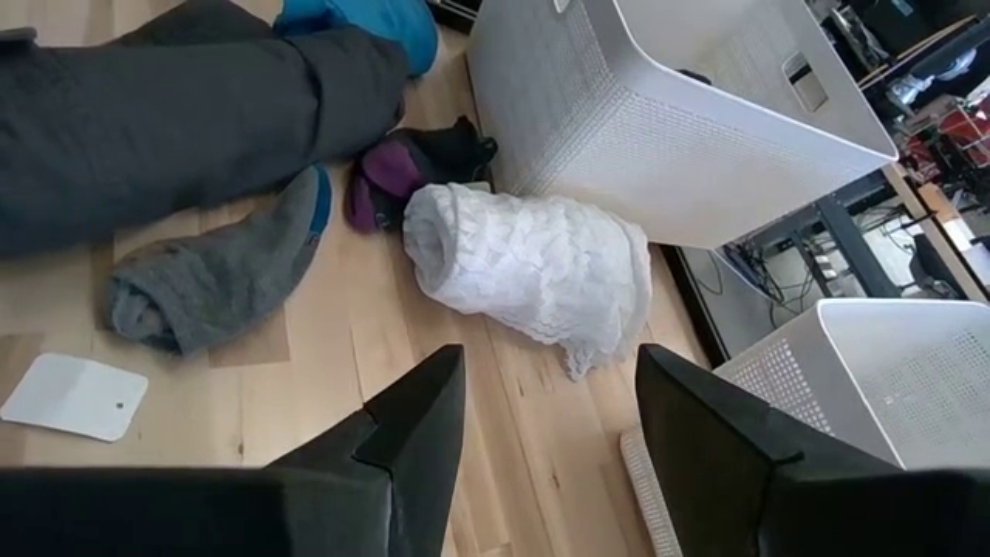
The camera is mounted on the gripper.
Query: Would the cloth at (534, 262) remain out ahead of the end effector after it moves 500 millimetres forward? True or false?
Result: false
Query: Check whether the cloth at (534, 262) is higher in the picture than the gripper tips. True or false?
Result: true
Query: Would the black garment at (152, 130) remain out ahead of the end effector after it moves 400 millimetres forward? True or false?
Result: false
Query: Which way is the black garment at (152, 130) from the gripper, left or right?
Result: left
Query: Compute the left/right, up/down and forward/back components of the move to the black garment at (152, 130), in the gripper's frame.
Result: left by 194 millimetres, up by 38 millimetres and forward by 175 millimetres
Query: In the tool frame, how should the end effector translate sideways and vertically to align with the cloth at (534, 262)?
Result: right by 13 millimetres and down by 65 millimetres
